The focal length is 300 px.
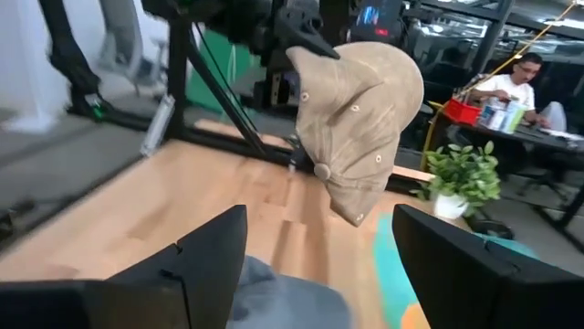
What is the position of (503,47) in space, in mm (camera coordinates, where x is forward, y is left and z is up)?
(3279, -2302, 1314)

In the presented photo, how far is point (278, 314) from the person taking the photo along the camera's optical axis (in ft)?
0.984

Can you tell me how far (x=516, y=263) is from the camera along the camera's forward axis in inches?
2.47

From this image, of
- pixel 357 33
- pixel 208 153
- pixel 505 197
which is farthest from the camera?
pixel 505 197

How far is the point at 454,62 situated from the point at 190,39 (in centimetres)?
352.7

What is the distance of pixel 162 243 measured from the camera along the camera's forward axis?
1.396 ft

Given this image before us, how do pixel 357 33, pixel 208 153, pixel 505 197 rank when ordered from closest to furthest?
1. pixel 208 153
2. pixel 357 33
3. pixel 505 197

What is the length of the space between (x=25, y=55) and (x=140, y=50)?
805 mm

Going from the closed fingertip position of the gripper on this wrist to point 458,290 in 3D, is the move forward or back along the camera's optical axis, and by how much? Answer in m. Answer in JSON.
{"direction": "back", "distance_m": 0.038}

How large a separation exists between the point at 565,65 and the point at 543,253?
227.4cm

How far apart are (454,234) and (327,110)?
221mm

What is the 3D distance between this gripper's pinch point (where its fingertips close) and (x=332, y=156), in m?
0.173

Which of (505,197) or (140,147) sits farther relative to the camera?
(505,197)

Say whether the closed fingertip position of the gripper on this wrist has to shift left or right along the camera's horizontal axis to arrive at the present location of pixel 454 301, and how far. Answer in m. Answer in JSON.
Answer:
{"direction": "right", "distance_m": 0.029}

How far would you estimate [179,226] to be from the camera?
1.534ft

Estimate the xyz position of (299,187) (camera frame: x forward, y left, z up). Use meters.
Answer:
(0.661, -0.007, -0.050)

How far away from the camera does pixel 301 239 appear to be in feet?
1.643

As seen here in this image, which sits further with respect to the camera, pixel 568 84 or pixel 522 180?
pixel 522 180

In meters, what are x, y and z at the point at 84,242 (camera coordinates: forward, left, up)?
(0.397, 0.286, -0.104)

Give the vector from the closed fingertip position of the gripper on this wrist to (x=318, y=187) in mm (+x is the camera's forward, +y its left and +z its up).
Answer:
(572, -40, -33)

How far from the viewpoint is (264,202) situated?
57.9cm

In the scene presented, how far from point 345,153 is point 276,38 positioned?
162 millimetres

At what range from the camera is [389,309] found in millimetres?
404

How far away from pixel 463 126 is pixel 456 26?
1730 millimetres

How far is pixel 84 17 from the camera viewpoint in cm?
241.3

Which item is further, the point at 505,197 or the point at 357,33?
the point at 505,197

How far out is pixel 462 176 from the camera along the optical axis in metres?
0.623
